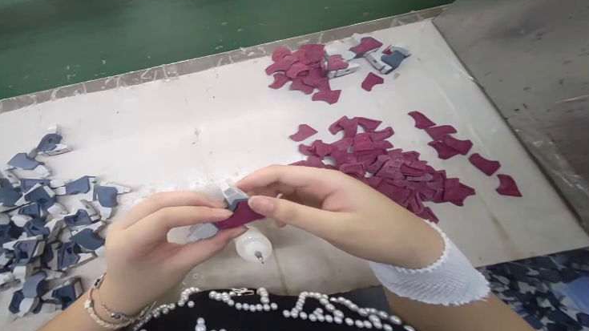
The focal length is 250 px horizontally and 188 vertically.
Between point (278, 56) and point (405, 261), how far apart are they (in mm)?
342

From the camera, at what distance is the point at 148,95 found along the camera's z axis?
1.011 feet

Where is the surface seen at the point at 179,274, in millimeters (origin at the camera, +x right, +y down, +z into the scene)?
(-80, 105, 170)

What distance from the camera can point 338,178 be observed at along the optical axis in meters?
0.195

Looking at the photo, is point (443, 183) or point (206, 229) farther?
point (443, 183)

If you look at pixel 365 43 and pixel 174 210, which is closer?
pixel 174 210

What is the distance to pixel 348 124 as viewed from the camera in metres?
0.367

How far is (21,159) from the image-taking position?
0.768 ft

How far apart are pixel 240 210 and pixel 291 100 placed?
24.3 cm

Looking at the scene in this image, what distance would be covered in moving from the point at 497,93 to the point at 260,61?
302 millimetres

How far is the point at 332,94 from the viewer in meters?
0.371

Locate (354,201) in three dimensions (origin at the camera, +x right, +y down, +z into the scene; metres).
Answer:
(0.035, 0.030, 0.190)

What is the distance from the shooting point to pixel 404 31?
0.422m

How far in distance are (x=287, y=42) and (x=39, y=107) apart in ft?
1.286

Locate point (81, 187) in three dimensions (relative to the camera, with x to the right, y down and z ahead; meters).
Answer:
(-0.261, 0.041, 0.251)

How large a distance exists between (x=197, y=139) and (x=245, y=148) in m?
0.067

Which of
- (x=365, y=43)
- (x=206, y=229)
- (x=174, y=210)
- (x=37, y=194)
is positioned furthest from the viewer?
(x=365, y=43)

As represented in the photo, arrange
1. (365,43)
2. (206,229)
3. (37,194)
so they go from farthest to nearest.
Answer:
(365,43), (37,194), (206,229)

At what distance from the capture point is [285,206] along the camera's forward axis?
180 mm

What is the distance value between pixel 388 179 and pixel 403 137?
0.266ft

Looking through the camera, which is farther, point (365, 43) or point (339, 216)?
point (365, 43)

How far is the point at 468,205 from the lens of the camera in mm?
395

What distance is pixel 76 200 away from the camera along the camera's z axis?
10.02 inches
